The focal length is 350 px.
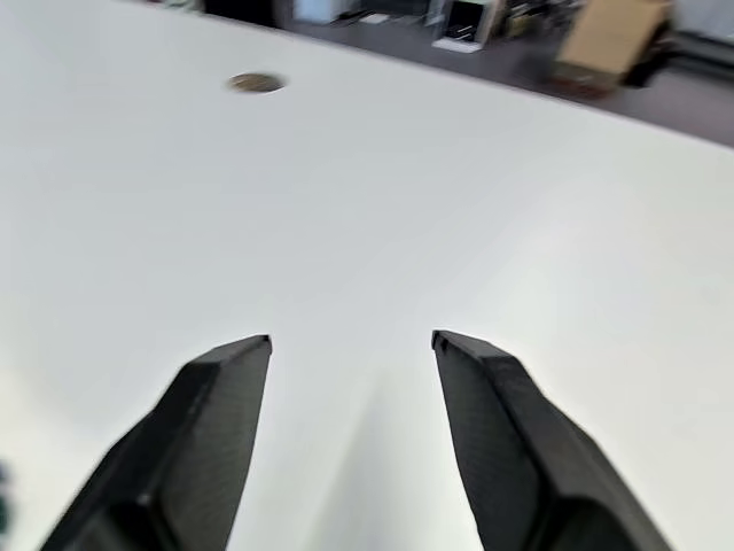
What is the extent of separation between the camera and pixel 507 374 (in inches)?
2.68

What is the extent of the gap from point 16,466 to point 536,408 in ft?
0.57

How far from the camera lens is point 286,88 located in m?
0.34

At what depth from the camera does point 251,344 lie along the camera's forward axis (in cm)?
9.1

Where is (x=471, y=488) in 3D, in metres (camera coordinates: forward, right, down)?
(0.077, 0.024, 0.041)

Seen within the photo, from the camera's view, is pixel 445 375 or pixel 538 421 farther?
pixel 445 375

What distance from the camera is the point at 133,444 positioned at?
5.7cm

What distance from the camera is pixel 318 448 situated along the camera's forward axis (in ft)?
0.43

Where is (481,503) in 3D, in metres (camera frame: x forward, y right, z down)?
(0.072, 0.024, 0.041)

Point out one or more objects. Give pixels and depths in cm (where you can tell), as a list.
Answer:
- small round grommet (254, 82): 34.1 cm
- cardboard box (613, 36)

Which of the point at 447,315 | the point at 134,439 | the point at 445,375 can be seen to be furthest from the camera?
the point at 447,315

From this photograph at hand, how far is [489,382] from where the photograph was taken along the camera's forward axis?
0.07m

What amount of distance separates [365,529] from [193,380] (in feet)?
0.28

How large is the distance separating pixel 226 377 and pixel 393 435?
0.08 meters

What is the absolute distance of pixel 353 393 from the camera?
5.72 inches

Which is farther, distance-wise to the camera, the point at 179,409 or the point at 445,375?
the point at 445,375

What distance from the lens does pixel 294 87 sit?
1.111 feet
